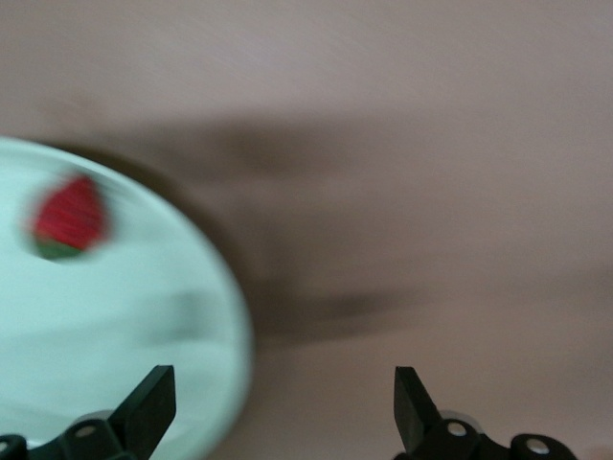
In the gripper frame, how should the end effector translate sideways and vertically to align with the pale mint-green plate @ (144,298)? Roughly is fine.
Left 0.08 m / up 0.03 m.
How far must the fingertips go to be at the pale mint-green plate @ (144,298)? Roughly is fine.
0.09 m.
